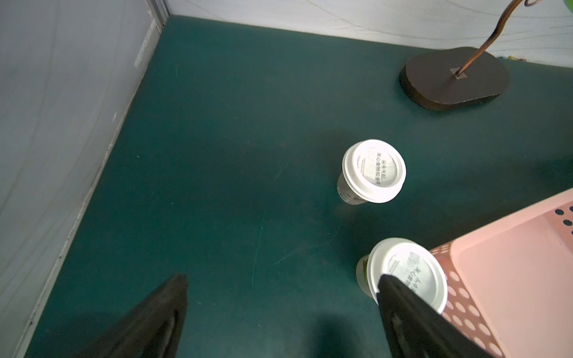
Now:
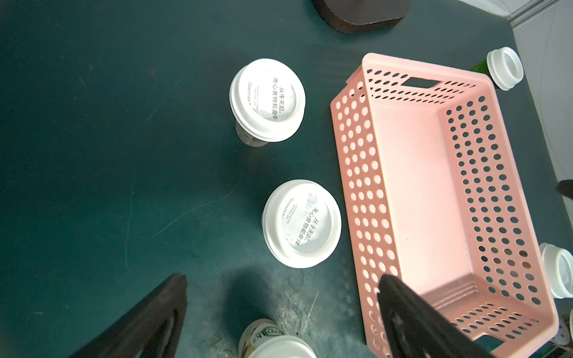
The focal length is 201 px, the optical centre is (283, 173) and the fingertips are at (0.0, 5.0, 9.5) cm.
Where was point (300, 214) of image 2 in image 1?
[401, 270]
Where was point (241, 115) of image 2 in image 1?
[352, 180]
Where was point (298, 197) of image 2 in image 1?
[399, 253]
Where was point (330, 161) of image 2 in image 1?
[422, 225]
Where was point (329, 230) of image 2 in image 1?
[433, 293]
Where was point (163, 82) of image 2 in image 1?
[288, 151]
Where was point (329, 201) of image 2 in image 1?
[434, 264]
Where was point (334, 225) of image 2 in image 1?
[439, 290]
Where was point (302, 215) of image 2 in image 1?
[403, 272]
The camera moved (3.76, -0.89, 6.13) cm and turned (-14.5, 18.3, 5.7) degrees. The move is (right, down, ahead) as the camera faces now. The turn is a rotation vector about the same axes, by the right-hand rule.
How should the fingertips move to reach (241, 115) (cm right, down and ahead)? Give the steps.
Match in image 1: (352, 180)
Lens distortion: small
Without the rotation = (352, 180) rotated by (14.5, -18.3, -5.7) degrees = (284, 125)
Disparity in x = 284 - 241 = 43 px
Pixels from centre = 284 - 283 = 1 px
Depth = (focal length * move right - pixels from centre * move ahead) / disparity = (201 * 3.76 - 1 * 6.13) / 43 = (755.76 - 6.13) / 43 = 749.63 / 43 = 17.4 cm
Right of the camera ≈ -3.6 cm
Down from the camera ≈ -4.7 cm
Offset = (right, down, depth) - fingertips = (-3.6, -4.7, 17.4) - (0.0, 5.0, 9.5) = (-3.6, -9.7, 7.9) cm
Between the fingers? no
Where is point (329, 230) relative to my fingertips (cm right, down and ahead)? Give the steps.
Match in image 1: (433, 293)
Lens distortion: small, but non-square pixels can throw off triangulation
Depth ≈ 17.8 cm
Right of the camera ≈ 4.1 cm
Down from the camera ≈ 4.7 cm
Offset = (right, down, depth) - fingertips = (4.1, 4.7, 17.8) - (0.0, 5.0, 9.5) = (4.1, -0.3, 8.3) cm
Between the fingers? no
